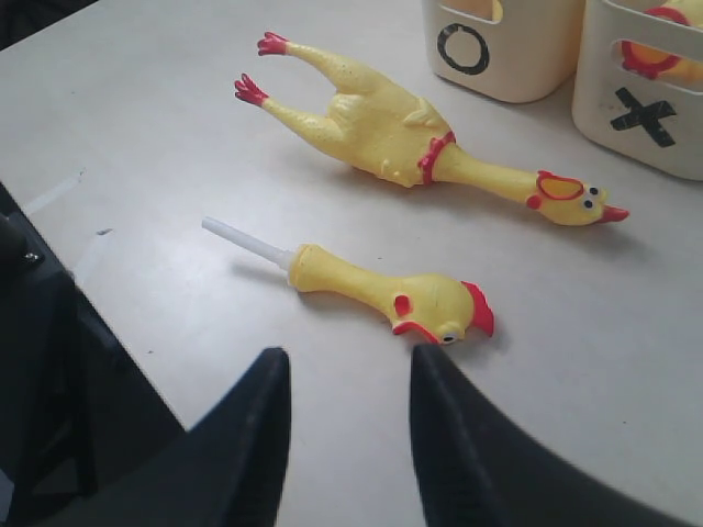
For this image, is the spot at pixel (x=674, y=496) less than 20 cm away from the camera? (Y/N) N.
